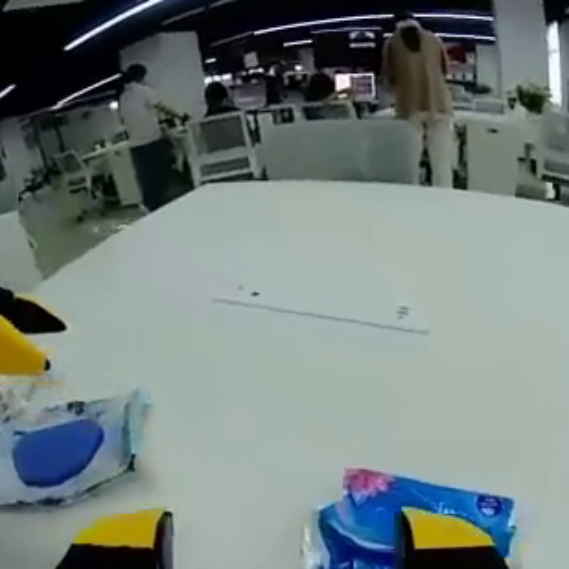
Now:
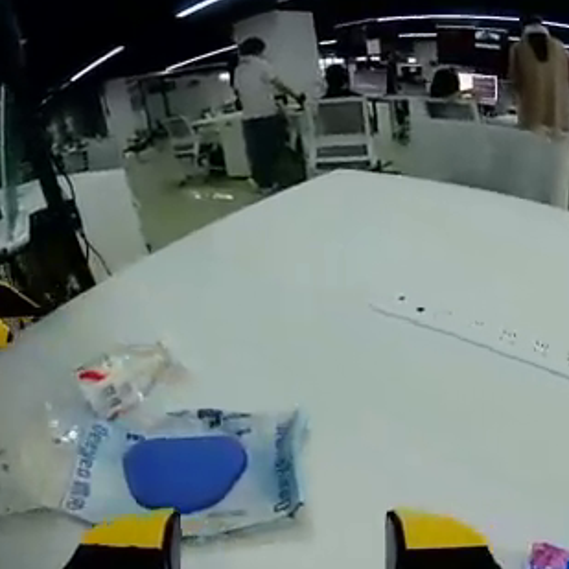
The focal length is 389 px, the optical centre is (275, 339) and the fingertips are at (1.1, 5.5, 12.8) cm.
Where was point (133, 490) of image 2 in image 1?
[21, 474]
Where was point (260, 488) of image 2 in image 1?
[112, 454]
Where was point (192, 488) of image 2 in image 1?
[63, 463]
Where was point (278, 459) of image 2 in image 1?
[123, 429]
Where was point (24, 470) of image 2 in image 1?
out of view
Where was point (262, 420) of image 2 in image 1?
[115, 403]
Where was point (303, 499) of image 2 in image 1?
[135, 452]
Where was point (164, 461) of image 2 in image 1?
[42, 447]
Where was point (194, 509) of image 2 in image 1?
[64, 478]
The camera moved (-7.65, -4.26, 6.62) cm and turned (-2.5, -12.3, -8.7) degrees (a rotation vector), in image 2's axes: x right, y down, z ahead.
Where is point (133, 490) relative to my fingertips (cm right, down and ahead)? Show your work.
Same point in image 1: (21, 474)
Lens distortion: significant, but it mostly cancels in the depth
With the camera's turn undone = (21, 474) rotated by (2.5, 12.3, 8.7) degrees = (115, 413)
Shift in y = 413 - 490 = -77 px
Pixels from centre = 413 - 339 = 74 px
Depth = (focal length * move down - pixels from centre * move ahead) / shift = (389 * (-4.26) - 74 * 6.62) / (-77) = (-1657.14 - 489.88) / (-77) = -2147.02 / (-77) = 27.9 cm
Right of the camera ~ -11.3 cm
Down from the camera ~ 12.1 cm
From the fingertips = (right, down, depth) - fingertips = (-11.3, 12.1, 27.9) - (1.1, 5.5, 12.8) = (-12.4, 6.6, 15.1) cm
Between the fingers? no
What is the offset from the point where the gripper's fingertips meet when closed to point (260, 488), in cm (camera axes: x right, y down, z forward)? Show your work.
Same point in image 1: (112, 454)
Lens distortion: significant, but it mostly cancels in the depth
With the camera's turn undone = (112, 454) rotated by (2.5, 12.3, 8.7) degrees = (191, 411)
Shift in y = 411 - 488 = -77 px
Pixels from centre = 411 - 339 = 72 px
Depth = (focal length * move down - pixels from centre * move ahead) / shift = (389 * (-4.26) - 72 * 6.62) / (-77) = (-1657.14 - 476.64) / (-77) = -2133.78 / (-77) = 27.7 cm
Right of the camera ~ -1.1 cm
Down from the camera ~ 11.3 cm
From the fingertips = (right, down, depth) - fingertips = (-1.1, 11.3, 27.7) - (1.1, 5.5, 12.8) = (-2.2, 5.8, 14.9) cm
Between the fingers? no
